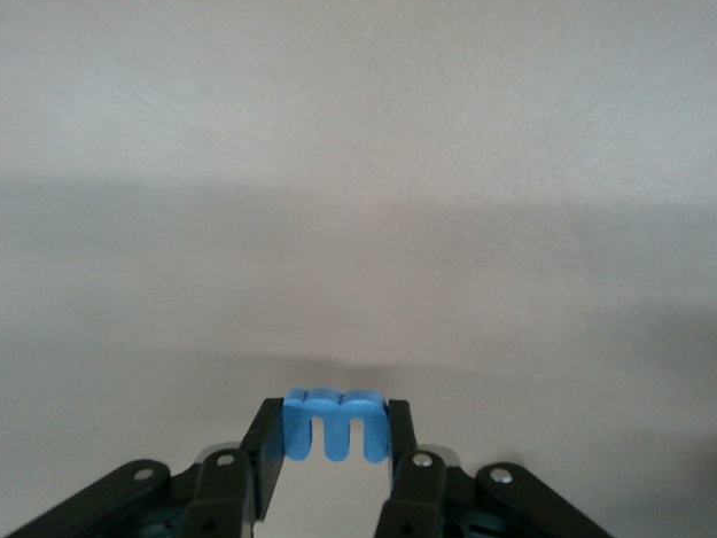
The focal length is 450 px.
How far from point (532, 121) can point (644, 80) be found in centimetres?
4.2

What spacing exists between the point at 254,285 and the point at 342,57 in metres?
0.10

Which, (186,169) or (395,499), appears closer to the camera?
(395,499)

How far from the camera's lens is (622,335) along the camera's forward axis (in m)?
0.18

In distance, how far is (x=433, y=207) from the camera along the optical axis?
7.06 inches

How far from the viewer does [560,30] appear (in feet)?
0.53

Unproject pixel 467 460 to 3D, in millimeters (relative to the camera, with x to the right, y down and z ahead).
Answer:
(50, 88, 202)

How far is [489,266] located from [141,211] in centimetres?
14.8

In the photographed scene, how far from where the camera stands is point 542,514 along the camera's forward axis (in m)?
0.09

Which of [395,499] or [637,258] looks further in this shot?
[637,258]

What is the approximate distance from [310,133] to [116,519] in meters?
0.14

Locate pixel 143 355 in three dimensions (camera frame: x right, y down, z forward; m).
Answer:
(-0.098, 0.039, 0.203)

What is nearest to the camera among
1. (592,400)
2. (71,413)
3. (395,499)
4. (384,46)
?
(395,499)

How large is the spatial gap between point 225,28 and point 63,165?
0.09 m

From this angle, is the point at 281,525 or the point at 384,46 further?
the point at 281,525

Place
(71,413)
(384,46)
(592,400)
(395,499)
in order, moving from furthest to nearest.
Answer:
(71,413) > (592,400) > (384,46) > (395,499)

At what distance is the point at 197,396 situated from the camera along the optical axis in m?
0.20

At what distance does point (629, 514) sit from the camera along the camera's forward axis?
0.660ft

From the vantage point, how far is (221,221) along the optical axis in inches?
7.38

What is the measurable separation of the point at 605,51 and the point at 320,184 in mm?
117

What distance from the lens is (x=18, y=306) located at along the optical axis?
0.666 ft

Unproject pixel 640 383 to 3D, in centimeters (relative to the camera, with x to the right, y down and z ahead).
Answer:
(12.1, 4.9, 18.8)

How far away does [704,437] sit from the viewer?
0.625 ft
